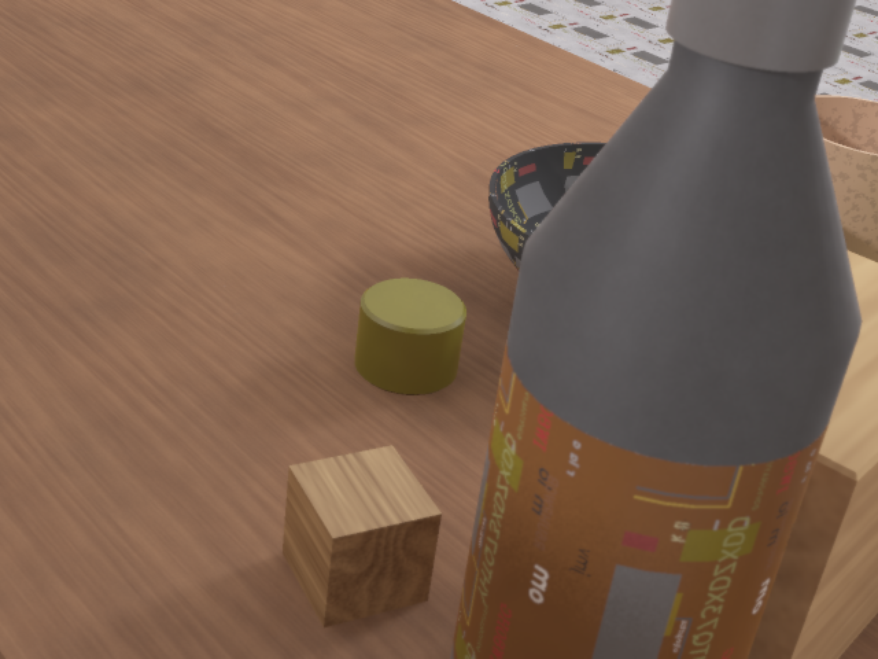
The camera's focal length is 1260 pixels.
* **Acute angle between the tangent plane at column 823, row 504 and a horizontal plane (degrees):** 90
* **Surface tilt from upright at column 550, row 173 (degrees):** 20
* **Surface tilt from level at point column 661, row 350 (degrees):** 64
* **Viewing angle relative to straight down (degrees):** 59
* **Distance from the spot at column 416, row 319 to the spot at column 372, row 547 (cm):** 11.9
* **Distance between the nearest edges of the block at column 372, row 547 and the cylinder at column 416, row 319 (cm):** 7.3
